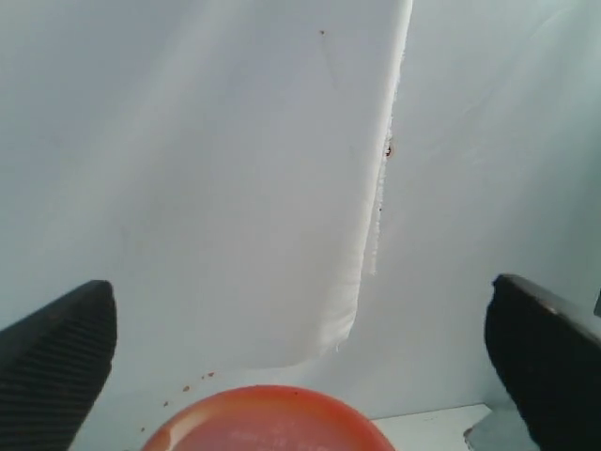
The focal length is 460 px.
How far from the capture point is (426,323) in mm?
684

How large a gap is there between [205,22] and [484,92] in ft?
1.22

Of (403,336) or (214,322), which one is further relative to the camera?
(403,336)

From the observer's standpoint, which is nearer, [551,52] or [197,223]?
[197,223]

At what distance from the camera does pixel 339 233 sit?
1.418ft

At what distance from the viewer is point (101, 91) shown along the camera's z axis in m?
0.36

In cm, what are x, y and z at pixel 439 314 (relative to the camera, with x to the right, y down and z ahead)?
(20.7, 16.2, 68.8)

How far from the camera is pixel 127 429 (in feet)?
1.61

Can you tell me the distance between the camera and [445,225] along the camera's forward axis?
2.079 feet

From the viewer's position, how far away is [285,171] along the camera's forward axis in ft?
1.40

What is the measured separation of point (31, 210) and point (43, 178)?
0.092 feet

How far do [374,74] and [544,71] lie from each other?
0.32 meters

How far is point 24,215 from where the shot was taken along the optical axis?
370mm

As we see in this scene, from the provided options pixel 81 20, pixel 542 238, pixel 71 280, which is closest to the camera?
pixel 81 20

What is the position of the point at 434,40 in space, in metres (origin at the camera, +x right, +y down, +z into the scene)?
(0.151, -0.183, 0.521)

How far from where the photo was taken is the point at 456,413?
2.557 ft

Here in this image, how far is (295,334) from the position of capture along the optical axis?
46.3 centimetres

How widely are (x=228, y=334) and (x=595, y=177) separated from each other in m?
0.62

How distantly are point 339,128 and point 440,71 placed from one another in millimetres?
194

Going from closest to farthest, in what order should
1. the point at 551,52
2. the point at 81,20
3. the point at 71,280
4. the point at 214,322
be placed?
the point at 81,20 → the point at 71,280 → the point at 214,322 → the point at 551,52

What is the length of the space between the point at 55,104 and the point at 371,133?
0.853ft

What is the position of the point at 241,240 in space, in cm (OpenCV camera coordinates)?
(-5.5, 3.4, 44.3)

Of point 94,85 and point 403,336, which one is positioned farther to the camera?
point 403,336
